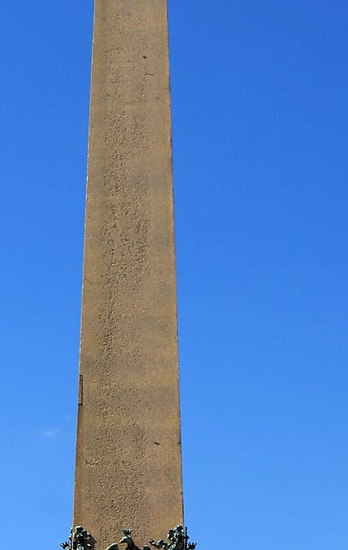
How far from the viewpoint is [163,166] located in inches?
527

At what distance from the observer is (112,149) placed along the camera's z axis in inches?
527

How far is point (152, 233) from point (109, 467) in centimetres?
274

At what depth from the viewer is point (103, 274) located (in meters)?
13.0

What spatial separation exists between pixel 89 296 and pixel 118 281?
380 mm

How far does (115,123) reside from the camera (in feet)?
44.3

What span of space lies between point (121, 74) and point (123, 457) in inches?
184

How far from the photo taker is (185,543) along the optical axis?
11.9 meters

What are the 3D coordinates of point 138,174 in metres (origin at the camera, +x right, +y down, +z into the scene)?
(-0.42, -1.19, 13.32)

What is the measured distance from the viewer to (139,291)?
42.3ft

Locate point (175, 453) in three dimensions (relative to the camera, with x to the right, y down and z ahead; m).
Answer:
(0.01, 1.90, 12.21)

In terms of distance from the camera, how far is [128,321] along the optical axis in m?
12.8

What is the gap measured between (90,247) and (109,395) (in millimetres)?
1773

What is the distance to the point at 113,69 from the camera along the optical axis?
45.2 feet

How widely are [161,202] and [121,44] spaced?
2.17 metres

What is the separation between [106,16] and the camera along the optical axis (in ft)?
46.0

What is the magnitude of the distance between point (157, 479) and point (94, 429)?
86cm

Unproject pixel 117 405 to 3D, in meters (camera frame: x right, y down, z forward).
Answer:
(-0.62, 1.42, 12.38)
